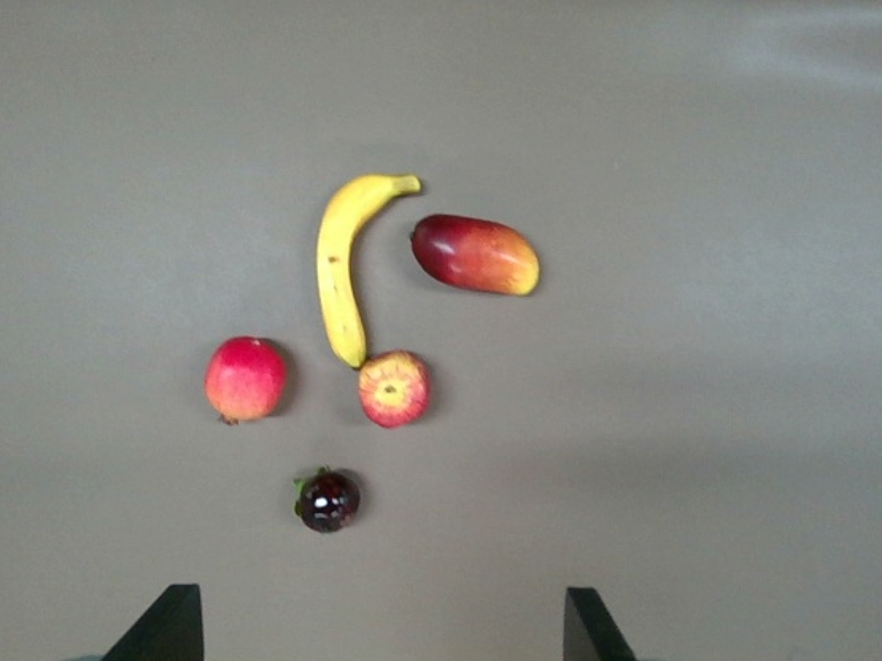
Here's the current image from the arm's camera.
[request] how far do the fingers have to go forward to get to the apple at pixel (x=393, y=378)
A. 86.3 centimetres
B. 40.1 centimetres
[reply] B.
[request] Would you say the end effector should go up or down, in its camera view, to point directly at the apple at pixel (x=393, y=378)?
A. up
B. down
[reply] A.
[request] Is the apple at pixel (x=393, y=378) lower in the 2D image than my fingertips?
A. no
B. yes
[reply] A.
